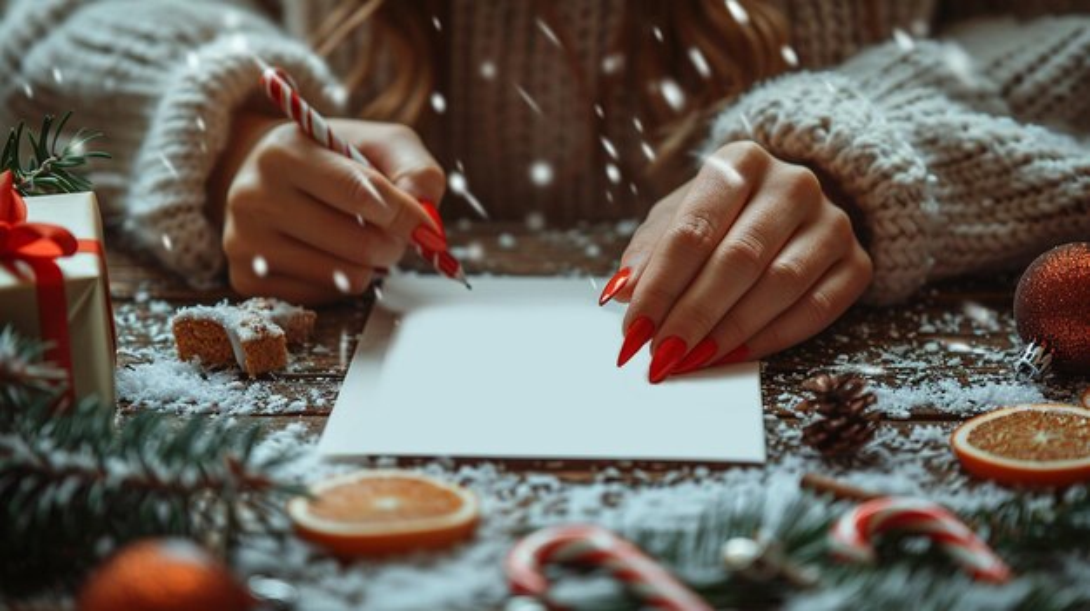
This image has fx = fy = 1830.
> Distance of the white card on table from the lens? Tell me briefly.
Somewhere near 75.9 centimetres.
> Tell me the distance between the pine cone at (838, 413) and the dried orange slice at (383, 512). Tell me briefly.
18.1 centimetres or so.
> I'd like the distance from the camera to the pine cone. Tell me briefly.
Roughly 68.9 centimetres.
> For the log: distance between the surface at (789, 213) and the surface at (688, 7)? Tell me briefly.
Estimated: 22.8 centimetres.
